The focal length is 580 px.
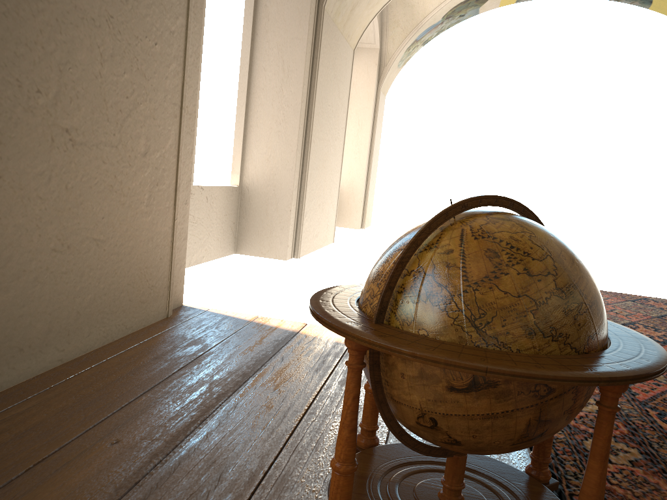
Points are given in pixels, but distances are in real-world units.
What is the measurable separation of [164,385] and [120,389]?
27 centimetres

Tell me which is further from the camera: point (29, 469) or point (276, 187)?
point (276, 187)

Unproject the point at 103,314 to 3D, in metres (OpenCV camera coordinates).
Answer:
(-1.73, 0.40, 4.34)

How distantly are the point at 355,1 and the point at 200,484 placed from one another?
10197mm

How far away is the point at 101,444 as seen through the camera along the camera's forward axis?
2894 mm

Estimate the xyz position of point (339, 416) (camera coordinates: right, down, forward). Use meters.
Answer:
(0.04, 0.96, 3.57)

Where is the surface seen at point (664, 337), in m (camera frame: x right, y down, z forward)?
(3.84, 0.88, 6.70)

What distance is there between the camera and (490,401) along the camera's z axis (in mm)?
1783

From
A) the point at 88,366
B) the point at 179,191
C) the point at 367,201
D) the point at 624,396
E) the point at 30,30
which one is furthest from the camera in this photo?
the point at 367,201

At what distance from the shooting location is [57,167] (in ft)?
11.9

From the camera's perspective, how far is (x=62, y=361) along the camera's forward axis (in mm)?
3920

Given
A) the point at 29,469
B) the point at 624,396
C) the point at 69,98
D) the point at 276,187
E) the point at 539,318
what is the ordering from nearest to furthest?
the point at 539,318 < the point at 29,469 < the point at 69,98 < the point at 624,396 < the point at 276,187

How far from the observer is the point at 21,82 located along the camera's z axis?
3.23m

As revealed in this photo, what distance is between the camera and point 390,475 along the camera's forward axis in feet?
7.99

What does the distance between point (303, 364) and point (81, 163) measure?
7.01ft

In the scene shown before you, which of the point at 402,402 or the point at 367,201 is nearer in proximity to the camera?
the point at 402,402

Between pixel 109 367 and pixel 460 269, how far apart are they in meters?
2.96

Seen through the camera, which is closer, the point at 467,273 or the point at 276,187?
the point at 467,273

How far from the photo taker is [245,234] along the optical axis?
31.9 ft

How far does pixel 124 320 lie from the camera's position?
4639 millimetres

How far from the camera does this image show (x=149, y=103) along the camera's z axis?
4.58 meters

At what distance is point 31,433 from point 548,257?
262 cm

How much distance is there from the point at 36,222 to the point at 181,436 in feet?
5.20
